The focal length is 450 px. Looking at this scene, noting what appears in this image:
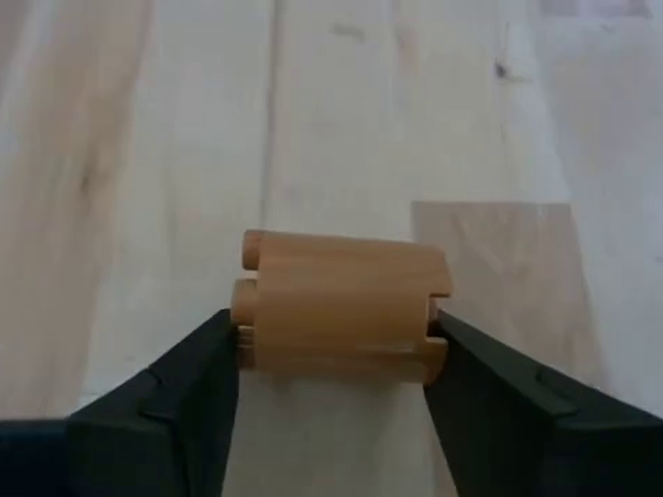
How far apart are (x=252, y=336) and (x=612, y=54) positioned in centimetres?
15.7

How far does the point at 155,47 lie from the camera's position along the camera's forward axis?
0.151 m

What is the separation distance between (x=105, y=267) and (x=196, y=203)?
0.103ft

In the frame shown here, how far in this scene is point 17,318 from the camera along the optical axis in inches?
4.46

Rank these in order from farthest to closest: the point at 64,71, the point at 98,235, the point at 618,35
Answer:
the point at 618,35, the point at 64,71, the point at 98,235

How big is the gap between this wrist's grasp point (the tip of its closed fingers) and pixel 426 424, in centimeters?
3.3

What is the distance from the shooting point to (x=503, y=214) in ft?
0.445

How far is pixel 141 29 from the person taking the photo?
15.3 cm

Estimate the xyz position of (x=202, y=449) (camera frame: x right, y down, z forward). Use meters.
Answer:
(-0.022, 0.034, 0.073)

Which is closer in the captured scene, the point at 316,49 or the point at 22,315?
the point at 22,315

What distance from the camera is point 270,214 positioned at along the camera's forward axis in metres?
0.130

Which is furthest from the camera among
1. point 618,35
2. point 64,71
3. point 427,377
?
point 618,35

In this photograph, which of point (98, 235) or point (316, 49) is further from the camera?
point (316, 49)

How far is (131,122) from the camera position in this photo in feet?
0.455

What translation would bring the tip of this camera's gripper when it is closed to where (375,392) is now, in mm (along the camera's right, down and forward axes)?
(10, 16, 4)

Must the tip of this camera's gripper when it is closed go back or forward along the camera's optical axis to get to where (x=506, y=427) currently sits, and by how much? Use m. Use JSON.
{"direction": "back", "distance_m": 0.038}

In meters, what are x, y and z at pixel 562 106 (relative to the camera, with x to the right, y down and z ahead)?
(0.075, -0.046, 0.152)

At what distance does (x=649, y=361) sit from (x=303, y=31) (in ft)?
0.475

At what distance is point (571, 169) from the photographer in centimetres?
14.3

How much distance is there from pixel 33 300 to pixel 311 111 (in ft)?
0.327

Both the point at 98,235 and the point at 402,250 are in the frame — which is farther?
the point at 98,235

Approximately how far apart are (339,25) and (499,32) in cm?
5.6

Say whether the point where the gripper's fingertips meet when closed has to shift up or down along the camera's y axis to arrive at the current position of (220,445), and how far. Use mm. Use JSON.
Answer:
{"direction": "down", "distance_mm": 18}

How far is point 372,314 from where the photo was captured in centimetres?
9.0

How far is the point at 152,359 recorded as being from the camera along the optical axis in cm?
11.2

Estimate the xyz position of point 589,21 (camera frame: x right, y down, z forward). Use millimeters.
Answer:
(91, -81, 167)

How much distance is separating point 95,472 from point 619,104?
0.176m
